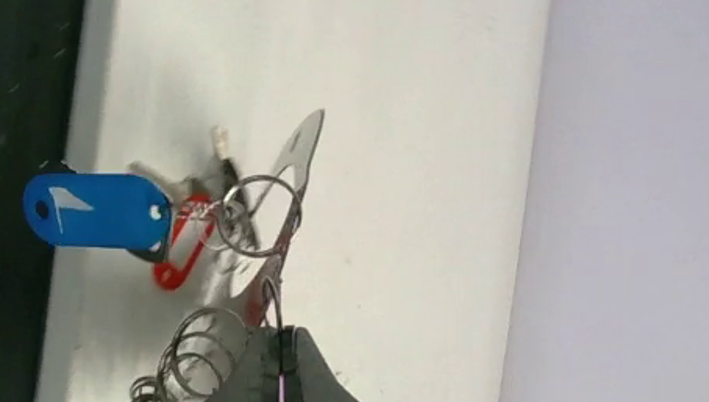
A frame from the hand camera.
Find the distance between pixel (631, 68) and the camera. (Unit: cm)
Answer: 85.3 cm
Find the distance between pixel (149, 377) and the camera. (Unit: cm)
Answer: 29.0 cm
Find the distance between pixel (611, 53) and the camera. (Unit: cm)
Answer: 86.7 cm
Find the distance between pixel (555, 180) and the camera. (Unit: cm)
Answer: 87.6 cm
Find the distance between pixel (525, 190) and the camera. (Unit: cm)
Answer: 87.7 cm
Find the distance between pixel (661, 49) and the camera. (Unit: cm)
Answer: 84.1 cm
